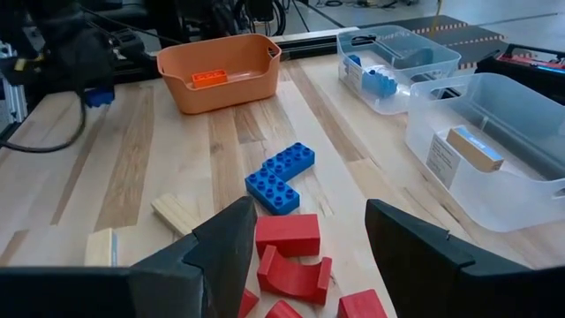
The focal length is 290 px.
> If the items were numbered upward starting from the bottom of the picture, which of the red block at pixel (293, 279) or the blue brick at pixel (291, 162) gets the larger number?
the blue brick
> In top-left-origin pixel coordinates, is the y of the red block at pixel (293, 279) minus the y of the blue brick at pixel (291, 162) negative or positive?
positive
